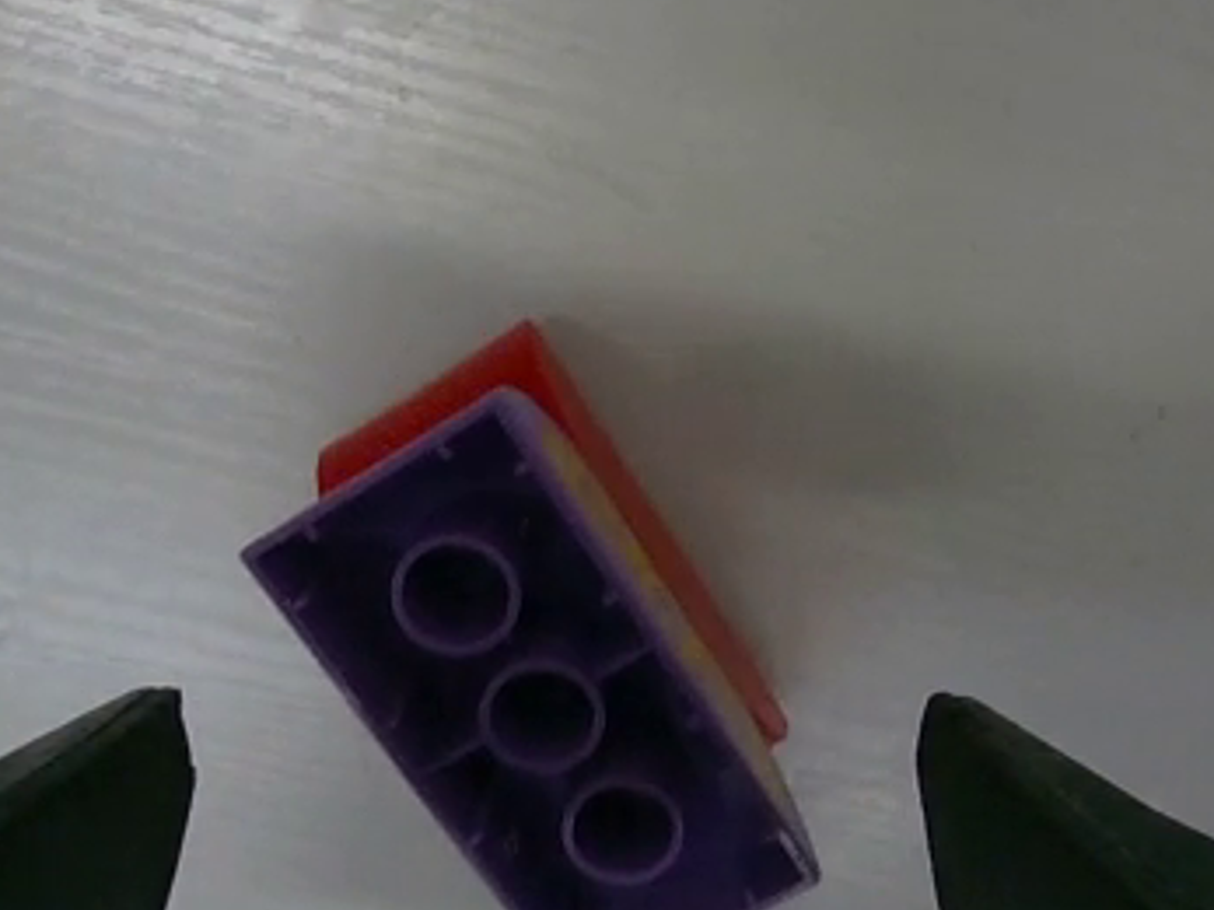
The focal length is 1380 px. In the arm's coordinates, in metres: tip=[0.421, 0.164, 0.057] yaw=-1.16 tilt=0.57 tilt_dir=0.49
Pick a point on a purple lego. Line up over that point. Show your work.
Purple lego: pixel (474, 593)
Spot straight below the gripper: (546, 726)
Gap right in the image ≈ -0.007 m
Gap up in the image ≈ 0.016 m
Image right, in the arm's axes = (cos(yaw), sin(yaw)) = (cos(-1.16), sin(-1.16)) = (0.399, -0.917)
Image up, in the arm's axes = (-sin(yaw), cos(yaw)) = (0.917, 0.399)
Move = gap right × image right + gap up × image up = -0.007 × (0.399, -0.917) + 0.016 × (0.917, 0.399) = (0.012, 0.013) m
Goal = tip + move = (0.421, 0.164) + (0.012, 0.013) = (0.433, 0.177) m
Distance to move = √(0.012² + 0.013²) = 0.018 m
Lined up already (within 0.02 m)? 0.018 < 0.02, so yes
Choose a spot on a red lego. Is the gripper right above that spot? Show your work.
Red lego: pixel (519, 358)
Spot straight below the gripper: (546, 726)
Gap right in the image ≈ -0.006 m
Gap up in the image ≈ 0.035 m
Image right, in the arm's axes = (cos(yaw), sin(yaw)) = (cos(-1.16), sin(-1.16)) = (0.399, -0.917)
Image up, in the arm's axes = (-sin(yaw), cos(yaw)) = (0.917, 0.399)
Move = gap right × image right + gap up × image up = -0.006 × (0.399, -0.917) + 0.035 × (0.917, 0.399) = (0.030, 0.019) m
Goal = tip + move = (0.421, 0.164) + (0.030, 0.019) = (0.451, 0.183) m
Distance to move = √(0.030² + 0.019²) = 0.036 m
Lined up (within 0.02 m)? 0.036 ≥ 0.02, so no
